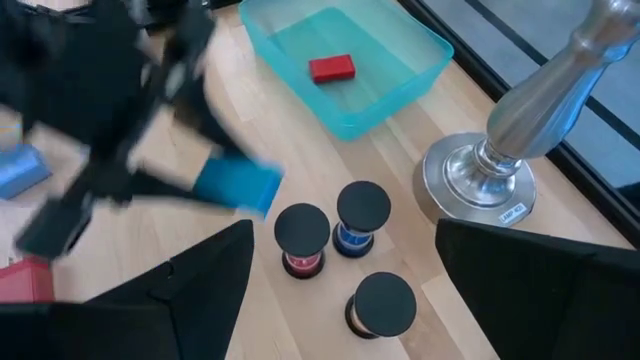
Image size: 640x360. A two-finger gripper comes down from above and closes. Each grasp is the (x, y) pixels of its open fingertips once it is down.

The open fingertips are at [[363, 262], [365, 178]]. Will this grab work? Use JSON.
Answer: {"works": true}

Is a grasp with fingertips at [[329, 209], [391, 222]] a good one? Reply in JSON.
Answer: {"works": true}

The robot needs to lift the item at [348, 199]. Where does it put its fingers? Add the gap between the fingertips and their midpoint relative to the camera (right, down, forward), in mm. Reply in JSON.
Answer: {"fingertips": [[326, 208], [392, 212]], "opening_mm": 63, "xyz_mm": [39, 30, 310]}

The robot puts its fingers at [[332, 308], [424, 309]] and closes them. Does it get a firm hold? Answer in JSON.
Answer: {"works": true}

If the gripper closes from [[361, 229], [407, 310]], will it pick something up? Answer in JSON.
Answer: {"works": false, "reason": "finger_hits_object"}

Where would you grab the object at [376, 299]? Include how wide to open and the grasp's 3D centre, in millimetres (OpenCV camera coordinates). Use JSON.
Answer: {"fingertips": [[355, 271], [402, 347]], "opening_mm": 69, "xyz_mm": [49, 107, 270]}

